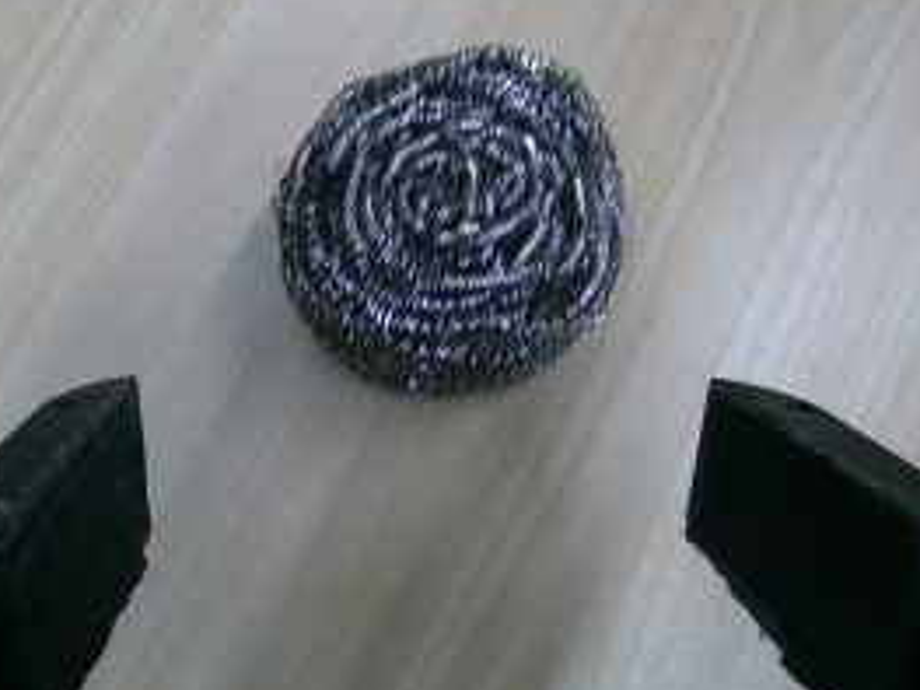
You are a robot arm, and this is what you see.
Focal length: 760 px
What's the depth to the scourer seen at x=453, y=218 (inches)? Leave out the unit. 4.6
Find the true width of the scourer seen at x=453, y=218. [inches] Leave out the unit. 2.2
